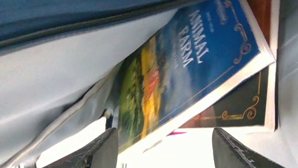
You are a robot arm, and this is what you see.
Input: Is the gripper going to be short of the darker book seen at (x=237, y=103) even after moving 80mm in the direction it points? Return a boolean.
Output: False
